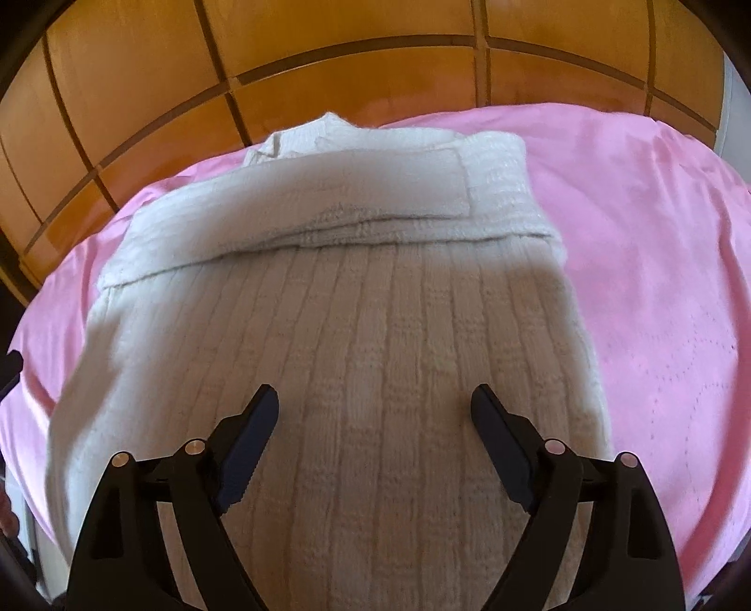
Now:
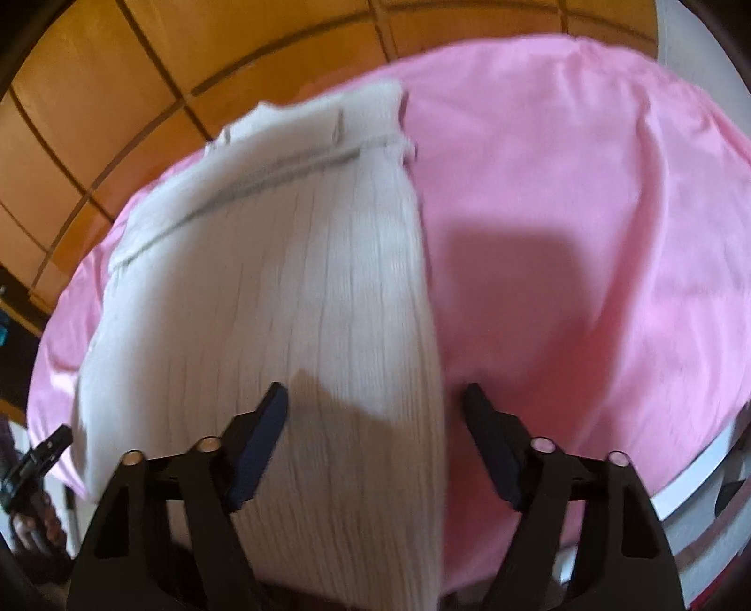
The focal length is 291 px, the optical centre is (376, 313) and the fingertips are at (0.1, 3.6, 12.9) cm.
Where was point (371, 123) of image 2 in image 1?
[514, 198]
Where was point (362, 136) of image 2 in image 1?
[508, 216]
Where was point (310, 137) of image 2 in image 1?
[427, 189]
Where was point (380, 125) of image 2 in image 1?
[526, 205]
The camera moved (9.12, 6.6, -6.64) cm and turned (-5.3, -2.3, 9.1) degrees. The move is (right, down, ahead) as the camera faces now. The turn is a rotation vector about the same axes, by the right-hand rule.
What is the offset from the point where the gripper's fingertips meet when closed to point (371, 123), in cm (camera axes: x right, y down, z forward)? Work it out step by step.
Match in image 1: (514, 198)
Lens distortion: too large to triangulate
Estimated depth ≈ 23.1 cm
Right of the camera ≈ -0.4 cm
Down from the camera ≈ -17.9 cm
From the fingertips = (right, down, depth) − fingertips = (-0.4, -17.9, 23.1) − (0.1, 3.6, 12.9) = (-0.5, -21.5, 10.2) cm
If I closed now, would that point be between the fingertips? no
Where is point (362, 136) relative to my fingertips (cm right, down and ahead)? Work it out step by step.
Match in image 1: (508, 216)
Lens distortion: too large to triangulate
Estimated depth ≈ 22.5 cm
Right of the camera ≈ -1.3 cm
Down from the camera ≈ -15.9 cm
From the fingertips = (right, down, depth) − fingertips = (-1.3, -15.9, 22.5) − (0.1, 3.6, 12.9) = (-1.4, -19.5, 9.6) cm
If I closed now, would that point be between the fingertips? no
